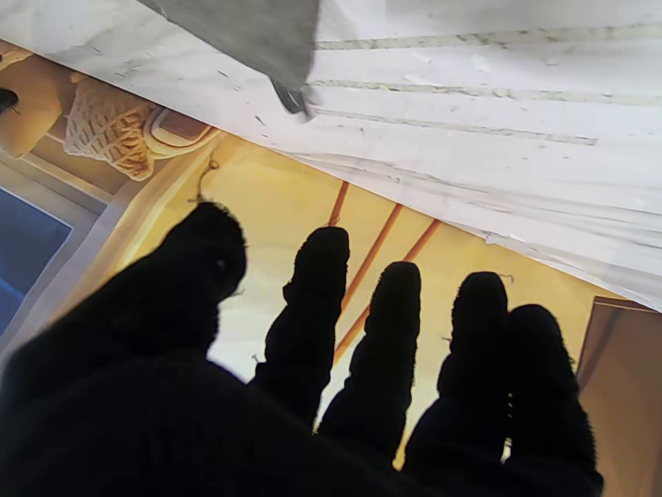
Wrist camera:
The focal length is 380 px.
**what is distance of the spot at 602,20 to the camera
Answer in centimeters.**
about 17 centimeters

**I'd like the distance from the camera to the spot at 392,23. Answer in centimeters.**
about 23 centimeters

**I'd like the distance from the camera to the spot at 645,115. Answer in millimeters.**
about 206 millimeters

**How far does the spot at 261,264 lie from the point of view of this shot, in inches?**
about 22 inches

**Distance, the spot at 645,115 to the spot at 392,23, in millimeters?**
about 152 millimeters

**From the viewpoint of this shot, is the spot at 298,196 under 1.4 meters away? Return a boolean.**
true

